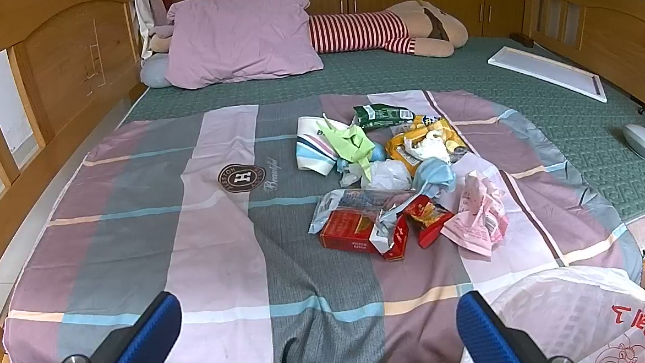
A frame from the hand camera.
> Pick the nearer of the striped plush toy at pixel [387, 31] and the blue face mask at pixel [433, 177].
Pretty sure it's the blue face mask.
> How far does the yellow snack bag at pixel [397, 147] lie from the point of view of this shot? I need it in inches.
That's 20 in.
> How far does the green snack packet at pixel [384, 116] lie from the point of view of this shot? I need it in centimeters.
The camera is 64 cm from the green snack packet at pixel [384, 116].
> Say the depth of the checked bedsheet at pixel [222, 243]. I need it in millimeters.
Close to 442 mm.
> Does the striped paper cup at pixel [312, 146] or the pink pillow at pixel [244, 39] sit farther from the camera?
The pink pillow is the farther one.
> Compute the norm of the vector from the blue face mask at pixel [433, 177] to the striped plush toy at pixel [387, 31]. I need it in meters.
Close to 0.96 m.
